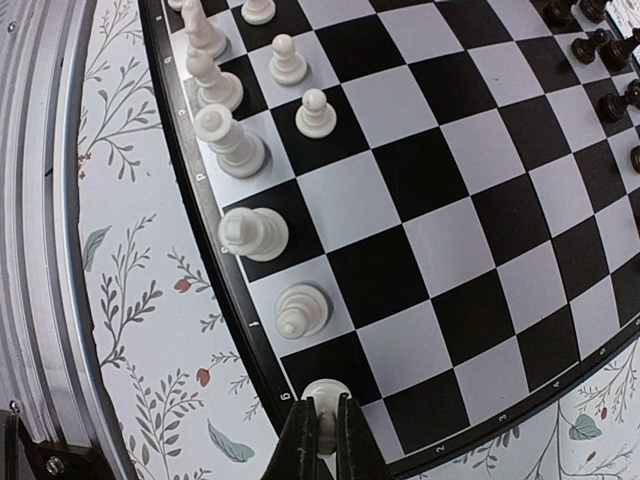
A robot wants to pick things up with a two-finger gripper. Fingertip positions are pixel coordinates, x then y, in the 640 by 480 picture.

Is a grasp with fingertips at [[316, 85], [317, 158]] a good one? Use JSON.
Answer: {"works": true}

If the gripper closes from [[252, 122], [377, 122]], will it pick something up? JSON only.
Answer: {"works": false, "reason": "blocked"}

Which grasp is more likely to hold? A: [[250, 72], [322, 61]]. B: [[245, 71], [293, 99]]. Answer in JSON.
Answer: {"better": "A", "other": "slips"}

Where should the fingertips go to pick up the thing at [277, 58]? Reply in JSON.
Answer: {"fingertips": [[252, 83], [320, 49]]}

